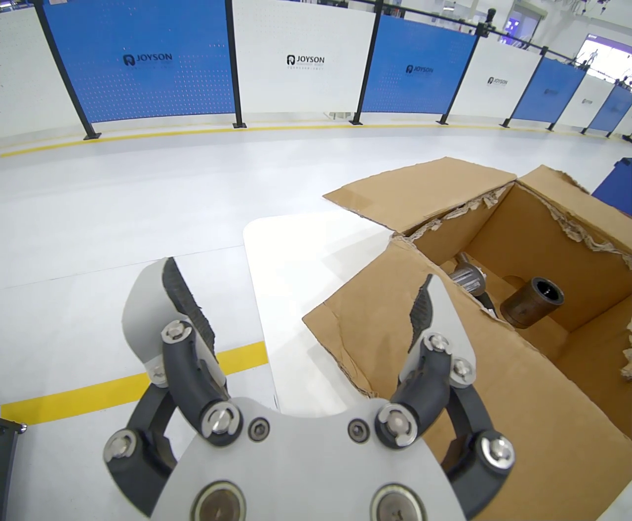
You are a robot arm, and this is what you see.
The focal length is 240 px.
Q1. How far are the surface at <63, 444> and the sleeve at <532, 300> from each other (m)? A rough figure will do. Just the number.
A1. 1.30

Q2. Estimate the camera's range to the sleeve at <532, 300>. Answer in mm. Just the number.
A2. 319

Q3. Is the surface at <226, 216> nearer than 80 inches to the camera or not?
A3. yes

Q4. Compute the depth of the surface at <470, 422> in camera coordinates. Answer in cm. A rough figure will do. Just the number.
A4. 7

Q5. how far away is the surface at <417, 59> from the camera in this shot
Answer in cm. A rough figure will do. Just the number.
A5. 255

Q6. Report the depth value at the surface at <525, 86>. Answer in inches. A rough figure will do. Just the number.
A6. 127

